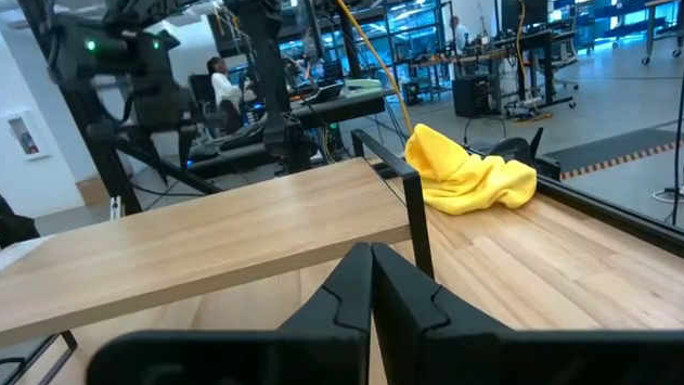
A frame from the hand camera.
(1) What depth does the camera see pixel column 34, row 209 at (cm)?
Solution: 390.3
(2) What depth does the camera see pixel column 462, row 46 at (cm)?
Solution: 391.2
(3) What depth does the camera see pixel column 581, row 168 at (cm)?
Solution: 254.2
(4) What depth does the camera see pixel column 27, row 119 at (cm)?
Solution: 367.9
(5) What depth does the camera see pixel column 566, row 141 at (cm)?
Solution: 310.0
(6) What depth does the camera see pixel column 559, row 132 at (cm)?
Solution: 334.1
